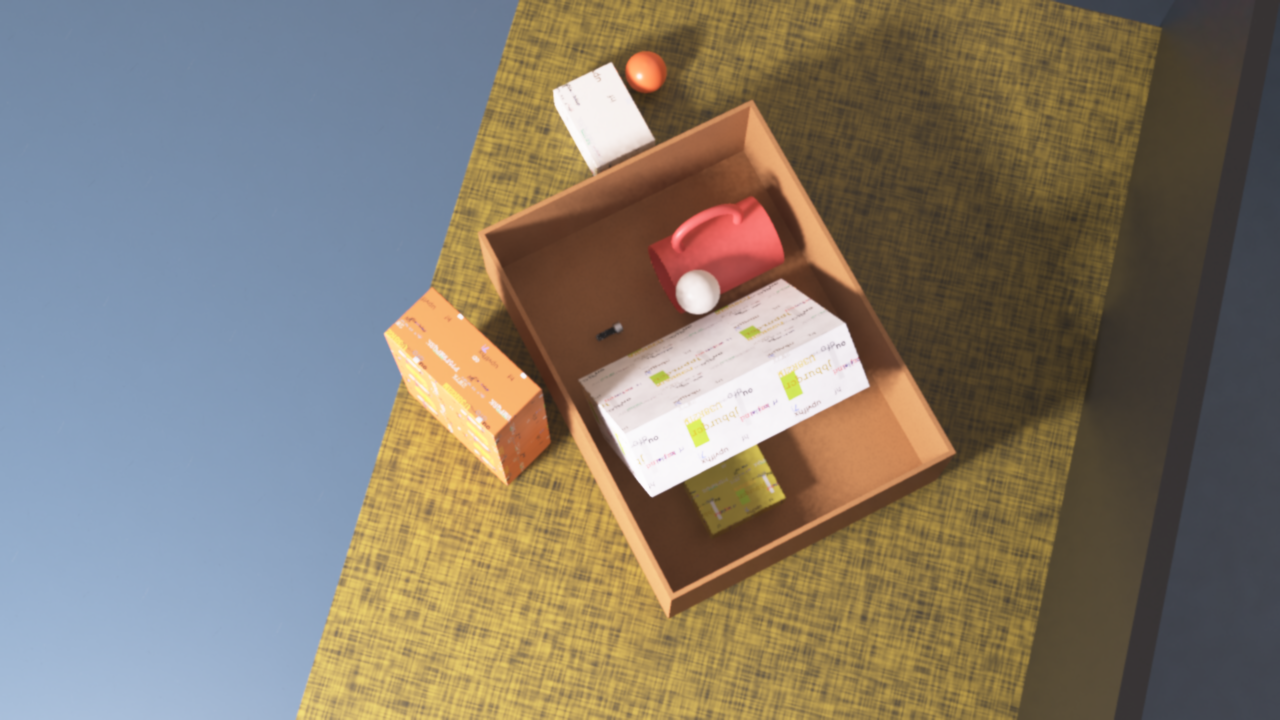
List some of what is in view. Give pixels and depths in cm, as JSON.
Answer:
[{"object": "box", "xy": [734, 491], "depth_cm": 188.0}]

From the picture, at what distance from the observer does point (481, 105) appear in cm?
286.6

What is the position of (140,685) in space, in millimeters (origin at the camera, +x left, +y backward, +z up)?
(681, -2633, -444)

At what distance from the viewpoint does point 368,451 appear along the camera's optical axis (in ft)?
8.93

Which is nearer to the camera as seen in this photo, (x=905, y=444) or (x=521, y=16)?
(x=905, y=444)

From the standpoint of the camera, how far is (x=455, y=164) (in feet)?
9.32

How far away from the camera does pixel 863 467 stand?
191.6 cm

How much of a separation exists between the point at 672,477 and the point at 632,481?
151 mm

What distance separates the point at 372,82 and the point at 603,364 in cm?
108.4

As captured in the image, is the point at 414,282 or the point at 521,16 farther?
the point at 414,282

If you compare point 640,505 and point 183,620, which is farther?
point 183,620

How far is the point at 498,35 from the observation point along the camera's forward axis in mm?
2897

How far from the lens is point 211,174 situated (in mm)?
2834

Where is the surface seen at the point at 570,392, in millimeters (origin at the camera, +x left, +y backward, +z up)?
(70, -1935, -33)

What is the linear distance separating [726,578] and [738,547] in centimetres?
8.4

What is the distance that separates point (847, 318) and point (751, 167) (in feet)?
0.65

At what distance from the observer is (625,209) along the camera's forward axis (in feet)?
6.52

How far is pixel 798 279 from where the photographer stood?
1968 millimetres
